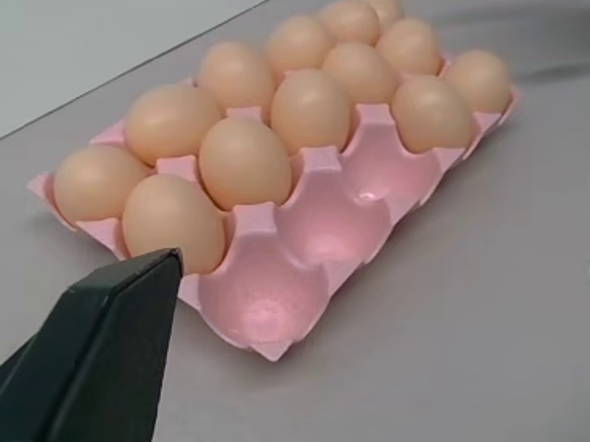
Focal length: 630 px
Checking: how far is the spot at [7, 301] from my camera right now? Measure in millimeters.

250

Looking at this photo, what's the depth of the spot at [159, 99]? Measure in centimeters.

27.5

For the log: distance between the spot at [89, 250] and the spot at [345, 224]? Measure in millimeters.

110

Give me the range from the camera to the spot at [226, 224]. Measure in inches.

9.9

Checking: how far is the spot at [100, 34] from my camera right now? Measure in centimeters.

38.4

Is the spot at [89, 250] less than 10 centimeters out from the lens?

no

